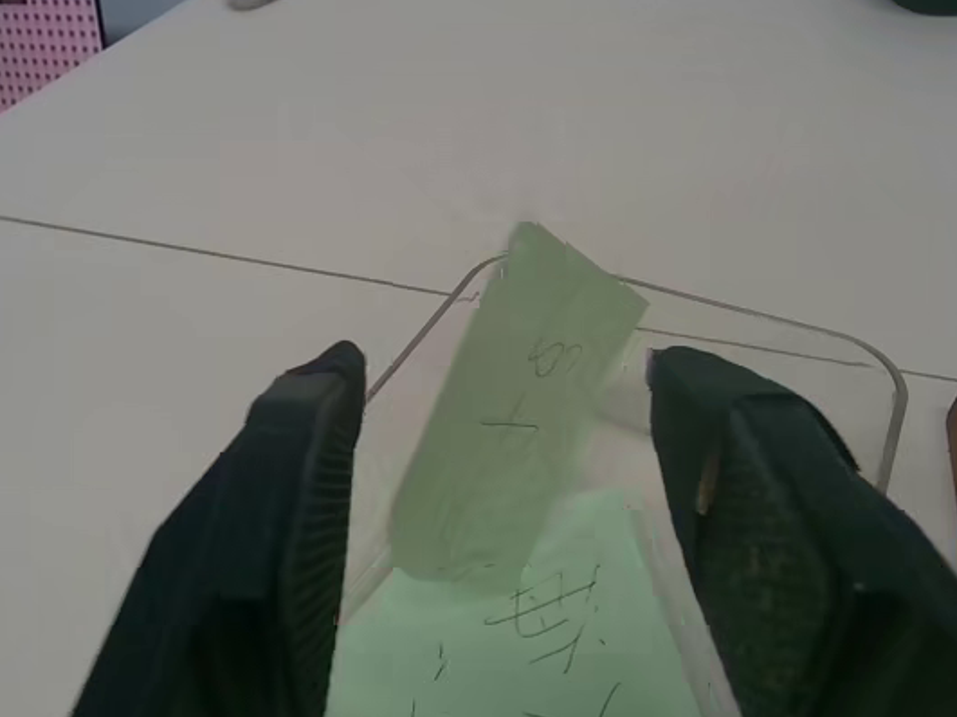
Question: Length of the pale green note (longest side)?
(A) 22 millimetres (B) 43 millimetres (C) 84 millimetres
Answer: C

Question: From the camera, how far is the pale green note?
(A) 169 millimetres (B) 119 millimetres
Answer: A

